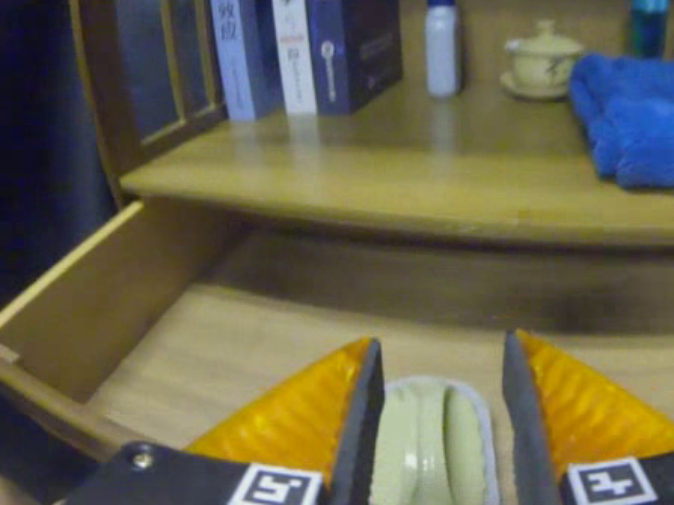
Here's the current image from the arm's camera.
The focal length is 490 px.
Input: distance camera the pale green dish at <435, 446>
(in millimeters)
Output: Somewhere near 264 mm.
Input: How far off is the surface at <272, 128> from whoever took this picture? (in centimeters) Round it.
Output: It's 44 cm away.
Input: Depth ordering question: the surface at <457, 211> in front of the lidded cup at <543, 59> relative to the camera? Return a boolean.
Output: true
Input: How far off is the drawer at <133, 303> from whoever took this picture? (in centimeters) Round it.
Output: 37 cm from the camera.
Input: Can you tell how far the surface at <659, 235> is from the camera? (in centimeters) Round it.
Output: Roughly 23 cm.
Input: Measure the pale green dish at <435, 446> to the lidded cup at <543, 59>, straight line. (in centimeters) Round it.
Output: Just about 38 cm.
